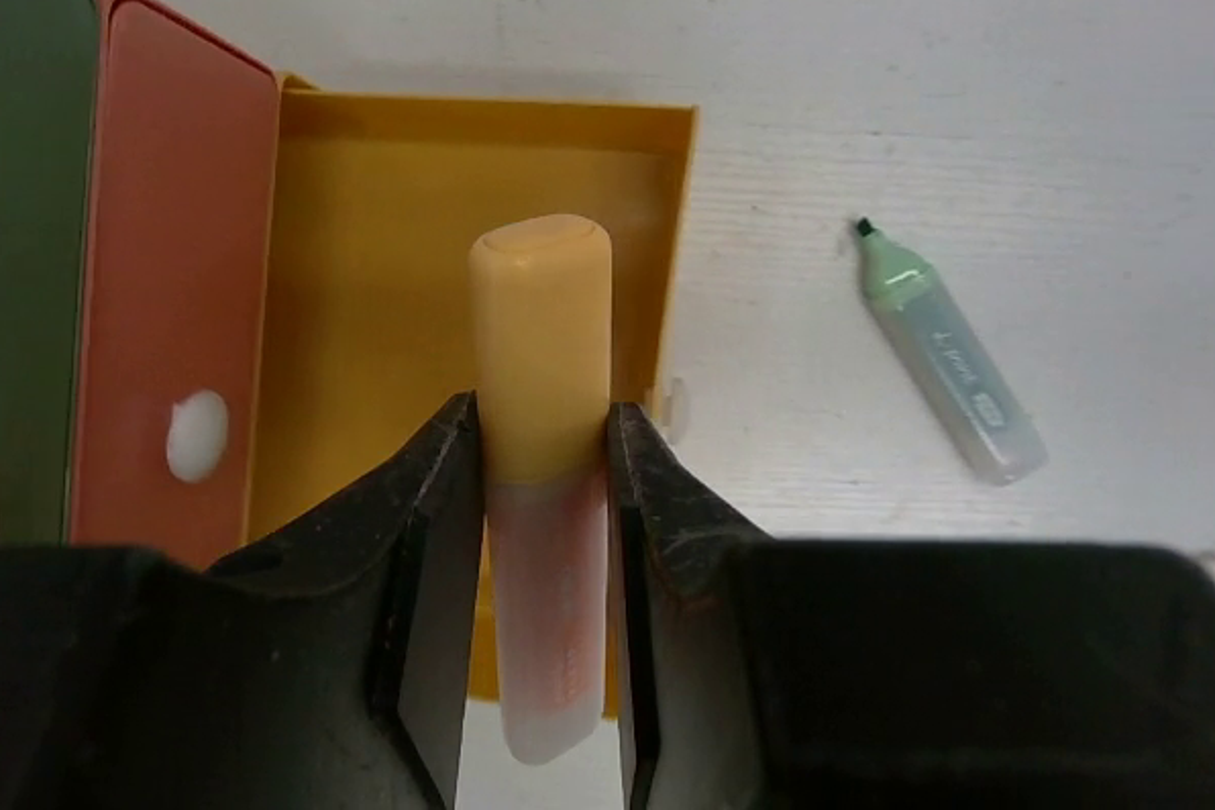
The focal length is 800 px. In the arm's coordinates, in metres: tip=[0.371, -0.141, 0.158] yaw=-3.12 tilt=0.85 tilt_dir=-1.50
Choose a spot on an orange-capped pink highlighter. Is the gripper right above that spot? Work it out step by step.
Orange-capped pink highlighter: at (541, 321)
Going straight down, the gripper lands at: (549, 418)
Error right in the image ~ 0.000 m
Error up in the image ~ 0.018 m
Image right, in the arm's axes = (cos(yaw), sin(yaw)) = (cos(-3.12), sin(-3.12)) = (-1.000, -0.022)
Image up, in the arm's axes = (-sin(yaw), cos(yaw)) = (0.022, -1.000)
Move = error right * image right + error up * image up = 0.000 * (-1.000, -0.022) + 0.018 * (0.022, -1.000) = (0.000, -0.018) m
Target = tip + move = (0.371, -0.141) + (0.000, -0.018) = (0.371, -0.159) m
Length of the move = sqrt(0.000**2 + (-0.018)**2) = 0.018 m
Lined up (within 0.02 m)? 0.018 < 0.02, so yes
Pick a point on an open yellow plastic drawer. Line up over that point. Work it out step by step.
Open yellow plastic drawer: at (359, 280)
Going straight down, the gripper lands at: (549, 418)
Error right in the image ~ -0.085 m
Error up in the image ~ 0.030 m
Image right, in the arm's axes = (cos(yaw), sin(yaw)) = (cos(-3.12), sin(-3.12)) = (-1.000, -0.022)
Image up, in the arm's axes = (-sin(yaw), cos(yaw)) = (0.022, -1.000)
Move = error right * image right + error up * image up = -0.085 * (-1.000, -0.022) + 0.030 * (0.022, -1.000) = (0.086, -0.028) m
Target = tip + move = (0.371, -0.141) + (0.086, -0.028) = (0.457, -0.169) m
Length of the move = sqrt(0.086**2 + (-0.028)**2) = 0.090 m
Lined up already (within 0.02 m)? 0.090 >= 0.02, so no
